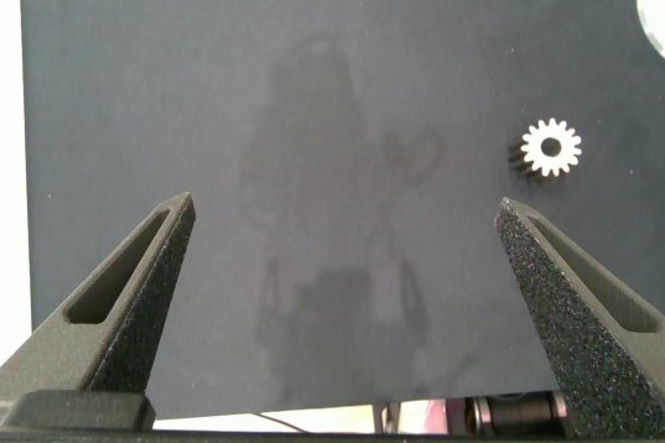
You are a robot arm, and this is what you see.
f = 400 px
Side to side, the width of the gear is about four centimetres.
The distance between the lens and the gear is thirty centimetres.
